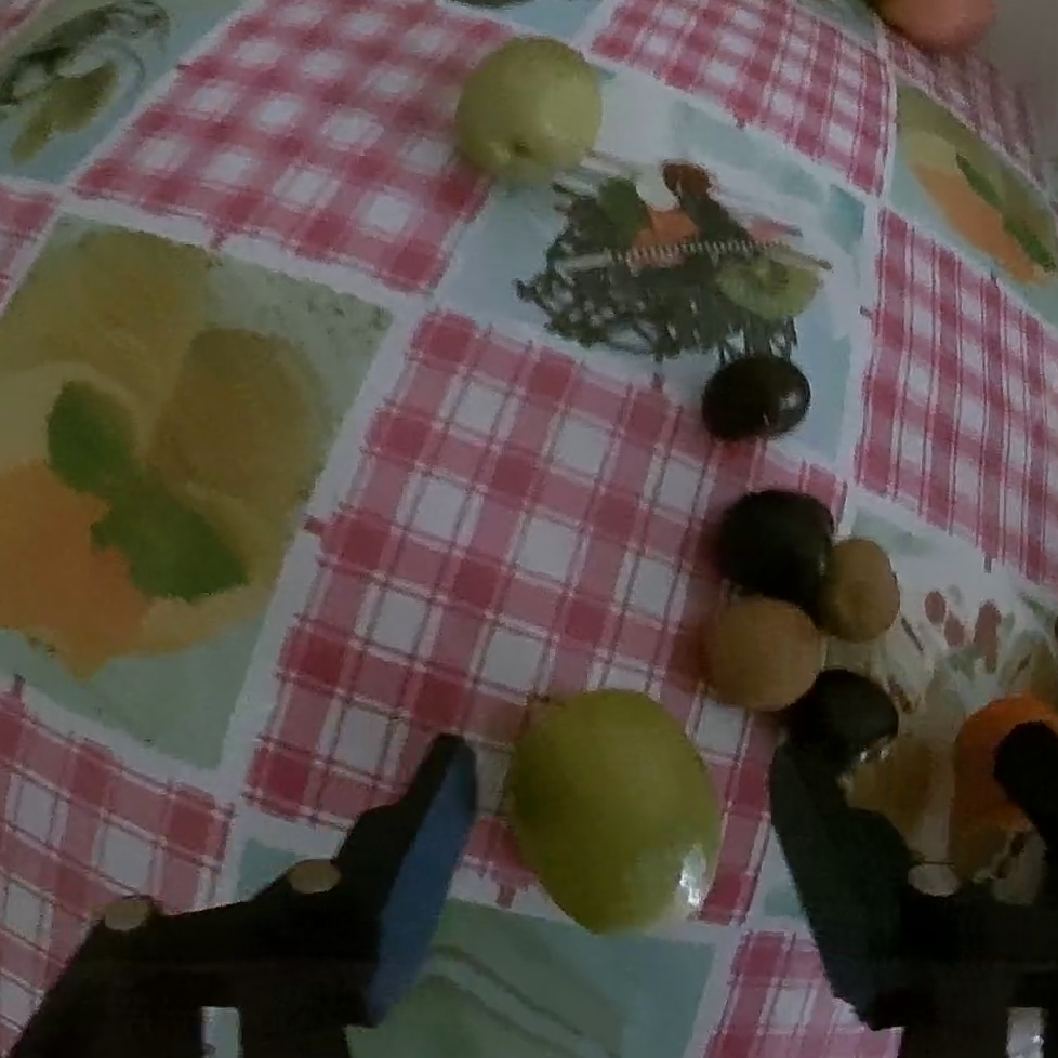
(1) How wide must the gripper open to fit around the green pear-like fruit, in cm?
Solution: 3.9 cm.
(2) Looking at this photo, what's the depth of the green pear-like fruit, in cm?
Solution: 11.1 cm.
